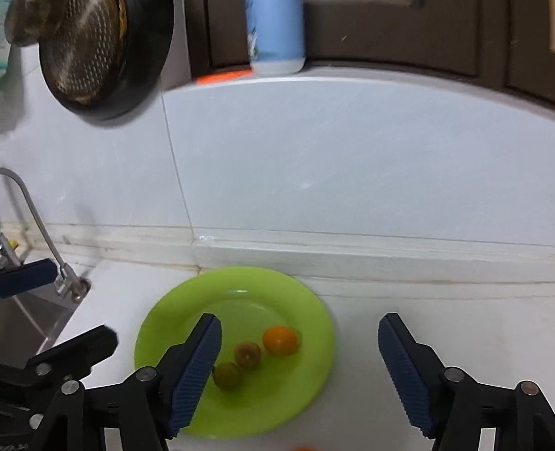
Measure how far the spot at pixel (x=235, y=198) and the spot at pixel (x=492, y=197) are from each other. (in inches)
12.4
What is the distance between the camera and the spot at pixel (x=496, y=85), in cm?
24.5
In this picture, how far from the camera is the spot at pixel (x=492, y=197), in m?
0.267
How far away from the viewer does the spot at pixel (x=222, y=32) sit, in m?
0.286
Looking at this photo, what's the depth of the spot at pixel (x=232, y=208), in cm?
35.0
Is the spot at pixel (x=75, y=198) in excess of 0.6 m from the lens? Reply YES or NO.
NO
